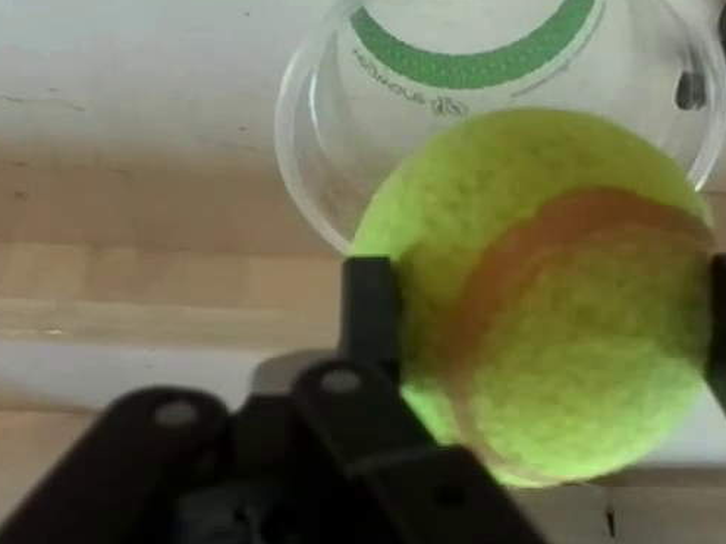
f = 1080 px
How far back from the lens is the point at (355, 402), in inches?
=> About 4.8 inches from the camera.
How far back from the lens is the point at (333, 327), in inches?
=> I'd say 13.5 inches.
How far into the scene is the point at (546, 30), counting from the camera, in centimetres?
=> Close to 29.1 centimetres.
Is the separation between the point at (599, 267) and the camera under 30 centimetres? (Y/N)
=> Y
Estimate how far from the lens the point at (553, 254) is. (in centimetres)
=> That's 15.3 centimetres.
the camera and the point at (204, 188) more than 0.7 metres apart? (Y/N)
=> N
